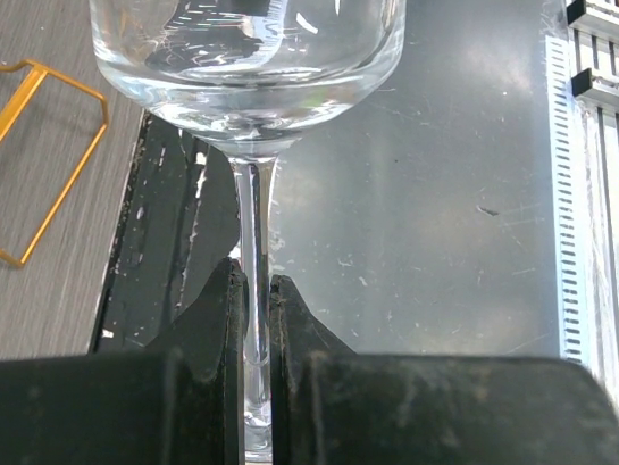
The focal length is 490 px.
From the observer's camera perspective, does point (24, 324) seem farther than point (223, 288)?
Yes

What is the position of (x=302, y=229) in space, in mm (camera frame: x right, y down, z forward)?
(-8, -3, 475)

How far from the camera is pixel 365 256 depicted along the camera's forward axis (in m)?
0.491

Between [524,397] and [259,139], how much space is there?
5.6 cm

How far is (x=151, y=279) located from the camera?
0.417 meters

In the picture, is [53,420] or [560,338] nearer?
[53,420]

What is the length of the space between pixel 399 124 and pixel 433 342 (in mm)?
232

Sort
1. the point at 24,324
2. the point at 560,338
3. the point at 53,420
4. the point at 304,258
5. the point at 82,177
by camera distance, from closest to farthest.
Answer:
the point at 53,420
the point at 24,324
the point at 82,177
the point at 304,258
the point at 560,338

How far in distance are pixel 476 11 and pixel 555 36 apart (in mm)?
123

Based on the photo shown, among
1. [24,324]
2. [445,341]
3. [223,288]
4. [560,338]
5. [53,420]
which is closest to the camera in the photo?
[53,420]

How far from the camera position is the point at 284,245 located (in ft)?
1.523

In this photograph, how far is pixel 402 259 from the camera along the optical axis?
50.4cm

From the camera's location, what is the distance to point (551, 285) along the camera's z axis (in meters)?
0.563

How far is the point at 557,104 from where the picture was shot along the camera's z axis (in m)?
0.634

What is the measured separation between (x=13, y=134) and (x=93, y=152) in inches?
2.70

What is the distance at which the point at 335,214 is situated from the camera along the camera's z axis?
1.610 feet

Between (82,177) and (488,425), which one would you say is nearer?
(488,425)

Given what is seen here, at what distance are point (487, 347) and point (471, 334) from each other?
21mm

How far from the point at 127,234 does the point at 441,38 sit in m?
0.431

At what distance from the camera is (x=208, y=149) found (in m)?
0.461

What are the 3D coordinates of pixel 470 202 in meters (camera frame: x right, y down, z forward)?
(0.175, -0.033, 0.550)

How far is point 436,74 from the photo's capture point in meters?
0.577

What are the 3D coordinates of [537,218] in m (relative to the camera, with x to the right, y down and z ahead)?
(0.259, -0.016, 0.579)
